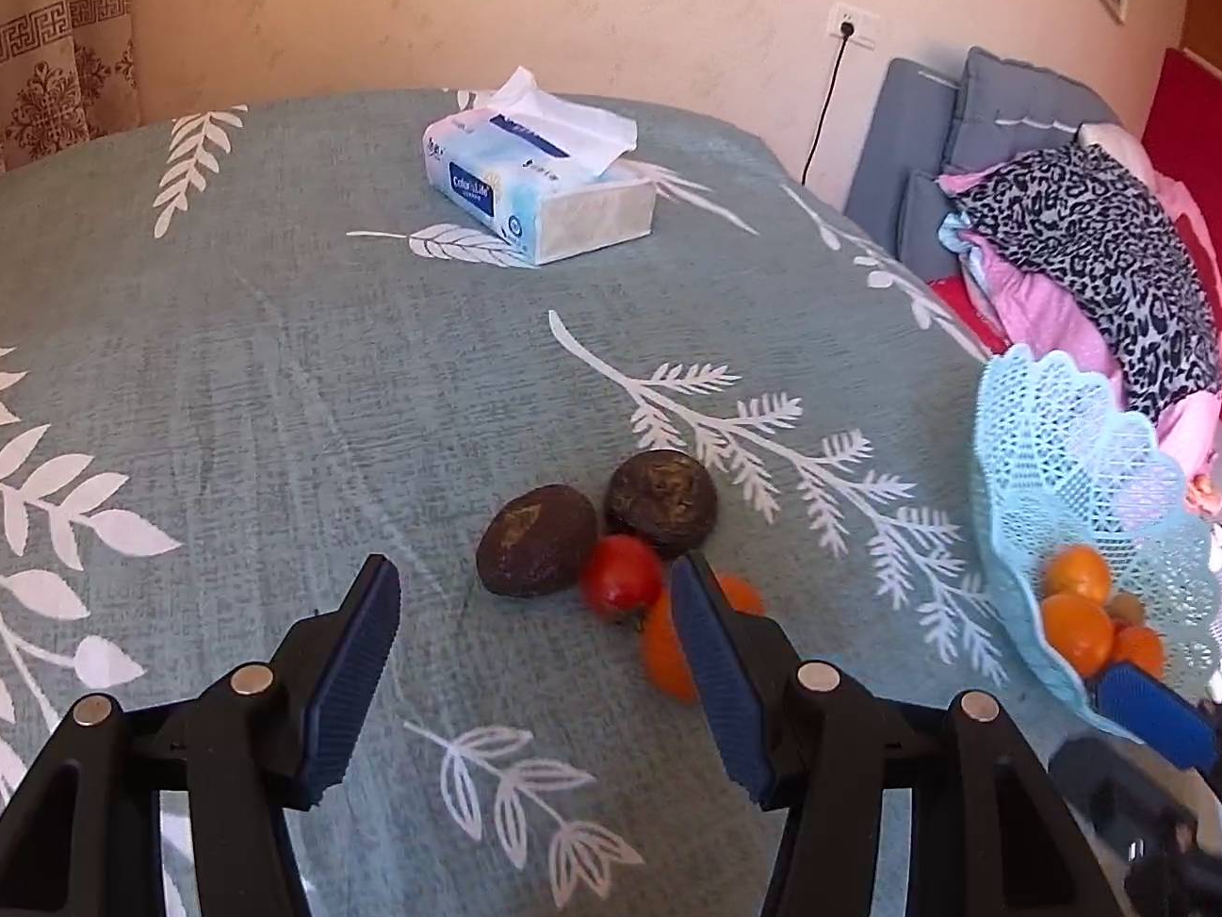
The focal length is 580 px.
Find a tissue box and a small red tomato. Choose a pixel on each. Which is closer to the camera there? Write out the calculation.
Tissue box: at (535, 188), depth ≈ 28.2 cm
Small red tomato: at (620, 576), depth ≈ 16.9 cm
Depths: 16.9 < 28.2
Answer: small red tomato
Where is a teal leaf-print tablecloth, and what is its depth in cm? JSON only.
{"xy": [211, 379], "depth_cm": 22.4}
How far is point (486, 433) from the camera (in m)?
0.23
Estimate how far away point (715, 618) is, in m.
0.09
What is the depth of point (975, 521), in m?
0.18
